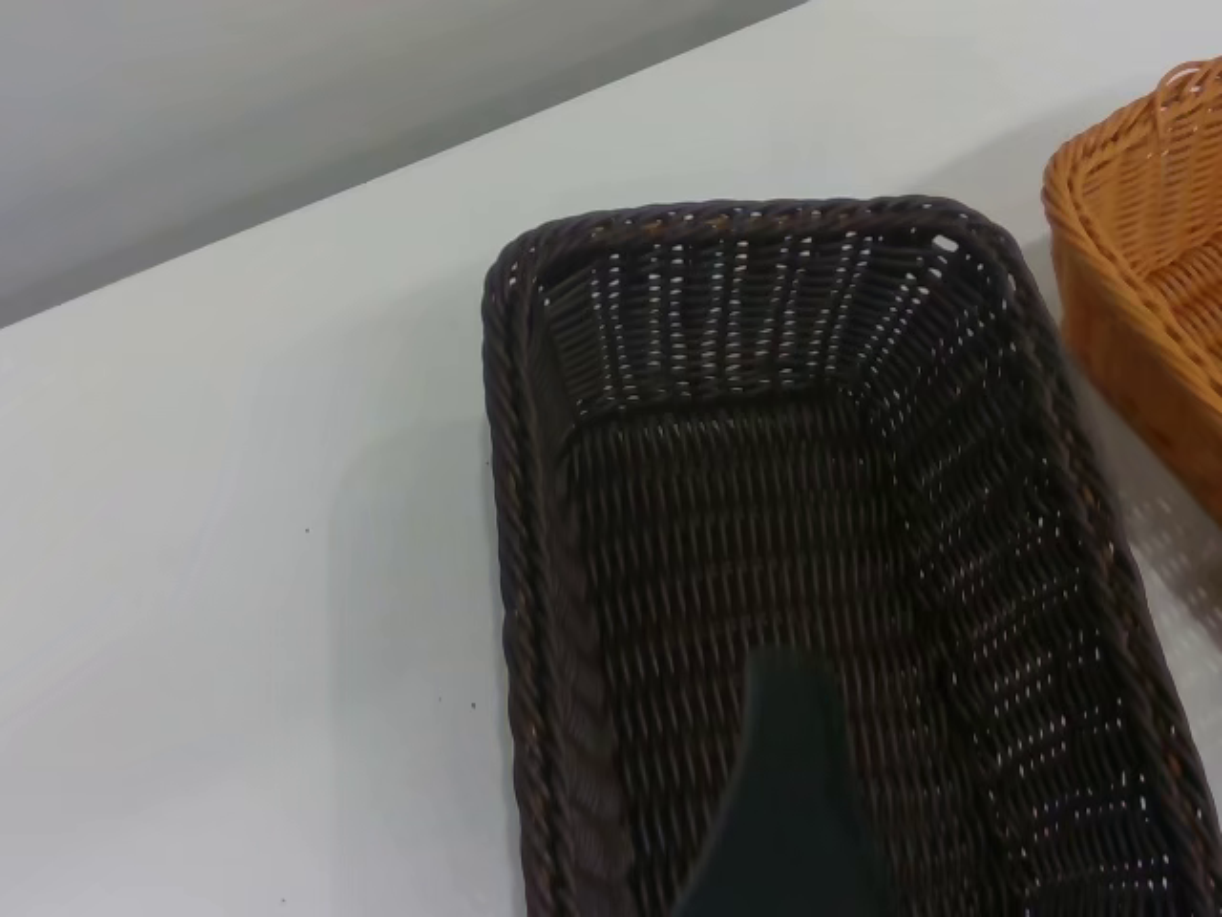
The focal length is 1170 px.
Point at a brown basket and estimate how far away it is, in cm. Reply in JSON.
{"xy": [1148, 249], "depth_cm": 53.4}
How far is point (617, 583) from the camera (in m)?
0.473
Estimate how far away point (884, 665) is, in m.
0.460
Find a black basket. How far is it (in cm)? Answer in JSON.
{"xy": [764, 478], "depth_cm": 49.9}
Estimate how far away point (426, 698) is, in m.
0.465
